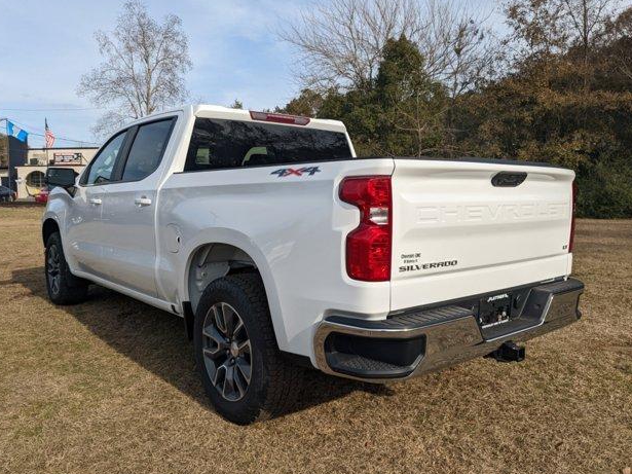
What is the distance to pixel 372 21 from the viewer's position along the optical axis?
77.1 ft

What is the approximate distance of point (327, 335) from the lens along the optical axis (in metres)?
2.40

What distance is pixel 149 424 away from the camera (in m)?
3.06

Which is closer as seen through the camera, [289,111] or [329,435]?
[329,435]

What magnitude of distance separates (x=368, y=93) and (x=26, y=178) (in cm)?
5210

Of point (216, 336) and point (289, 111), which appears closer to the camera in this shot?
point (216, 336)

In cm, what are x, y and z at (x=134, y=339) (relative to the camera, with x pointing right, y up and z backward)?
(-161, -91, -464)

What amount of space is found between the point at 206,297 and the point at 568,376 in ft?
8.37

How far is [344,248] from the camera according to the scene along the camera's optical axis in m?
2.33

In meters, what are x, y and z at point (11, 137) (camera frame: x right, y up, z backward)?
(-37.37, 12.25, -64.32)

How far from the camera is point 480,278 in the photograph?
9.02 ft

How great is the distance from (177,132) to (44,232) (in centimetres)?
342

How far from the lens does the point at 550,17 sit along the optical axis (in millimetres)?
22630

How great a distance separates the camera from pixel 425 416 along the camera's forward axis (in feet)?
10.2

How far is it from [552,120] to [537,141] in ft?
3.40

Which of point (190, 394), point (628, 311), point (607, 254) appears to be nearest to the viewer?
point (190, 394)

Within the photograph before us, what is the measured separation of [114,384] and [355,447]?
6.02 feet

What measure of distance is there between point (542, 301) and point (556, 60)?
72.3ft

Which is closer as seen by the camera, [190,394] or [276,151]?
[190,394]

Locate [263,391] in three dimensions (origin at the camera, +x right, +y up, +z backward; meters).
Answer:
(-0.28, -0.82, -2.77)

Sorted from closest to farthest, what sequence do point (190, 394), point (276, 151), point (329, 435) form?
1. point (329, 435)
2. point (190, 394)
3. point (276, 151)

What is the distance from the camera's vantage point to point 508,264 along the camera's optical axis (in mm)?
2938

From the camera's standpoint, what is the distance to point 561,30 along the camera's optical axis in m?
22.7
